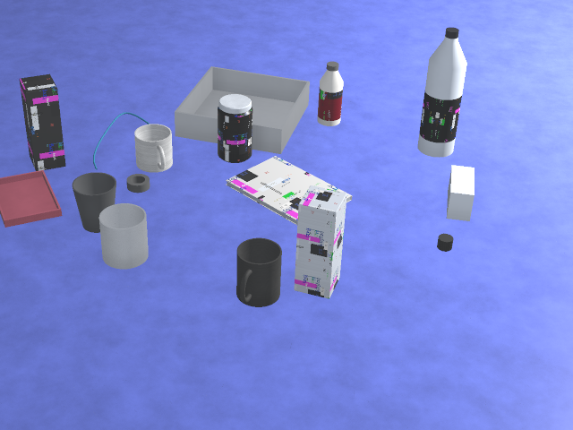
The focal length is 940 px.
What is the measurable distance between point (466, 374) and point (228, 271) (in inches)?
20.12

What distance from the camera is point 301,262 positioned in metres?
1.791

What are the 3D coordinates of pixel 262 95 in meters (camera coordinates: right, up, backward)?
(-0.063, 0.318, -2.504)

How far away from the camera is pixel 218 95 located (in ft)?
8.227

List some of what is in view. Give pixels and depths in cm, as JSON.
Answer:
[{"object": "jar", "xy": [235, 128], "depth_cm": 216.7}, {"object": "bottle", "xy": [330, 96], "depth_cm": 234.7}]

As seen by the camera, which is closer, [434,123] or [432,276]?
[432,276]

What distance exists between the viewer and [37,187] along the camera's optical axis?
6.889 ft

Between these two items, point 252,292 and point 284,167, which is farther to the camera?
point 284,167

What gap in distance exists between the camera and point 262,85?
248.8cm

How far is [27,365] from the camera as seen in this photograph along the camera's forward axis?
1.633 meters

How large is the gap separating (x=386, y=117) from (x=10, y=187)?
0.960 m

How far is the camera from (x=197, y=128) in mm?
2292

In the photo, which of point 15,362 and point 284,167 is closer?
point 15,362

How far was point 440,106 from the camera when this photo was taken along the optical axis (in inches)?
86.90

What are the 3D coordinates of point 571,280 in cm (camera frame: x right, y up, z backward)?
(57.3, -13.2, -189.3)

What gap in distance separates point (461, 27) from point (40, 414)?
1.946m

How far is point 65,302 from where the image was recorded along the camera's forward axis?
5.836 ft

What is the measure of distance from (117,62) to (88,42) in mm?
166
